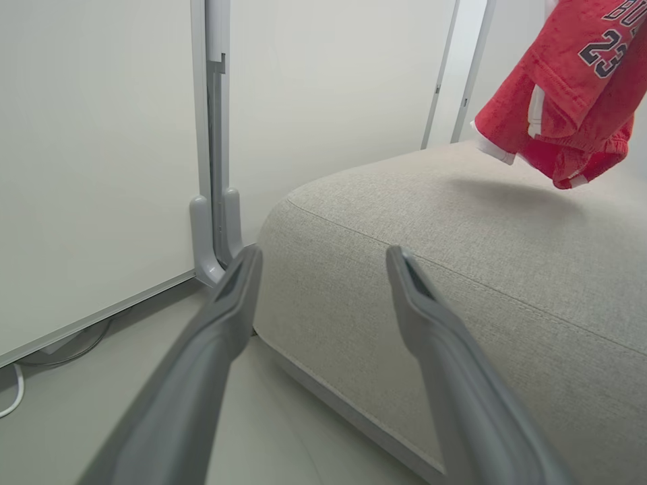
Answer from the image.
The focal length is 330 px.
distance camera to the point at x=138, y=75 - 0.486m
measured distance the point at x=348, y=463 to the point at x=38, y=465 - 0.416m
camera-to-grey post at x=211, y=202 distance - 0.690m
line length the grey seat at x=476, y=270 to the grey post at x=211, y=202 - 0.551m
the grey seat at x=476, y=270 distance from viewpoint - 0.309m
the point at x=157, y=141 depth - 0.547m
